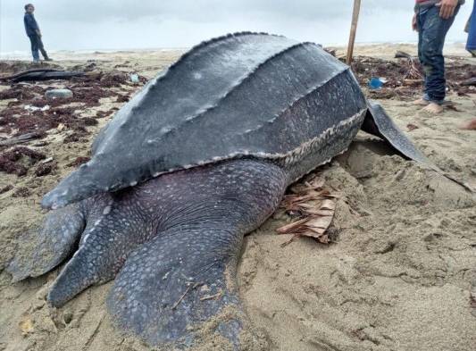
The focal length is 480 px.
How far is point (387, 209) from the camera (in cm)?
175.5
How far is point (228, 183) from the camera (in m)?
1.513
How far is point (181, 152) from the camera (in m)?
1.463
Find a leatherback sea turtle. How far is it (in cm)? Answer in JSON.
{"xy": [198, 182], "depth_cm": 149.2}
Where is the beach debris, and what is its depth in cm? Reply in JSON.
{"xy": [309, 211], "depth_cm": 168.5}
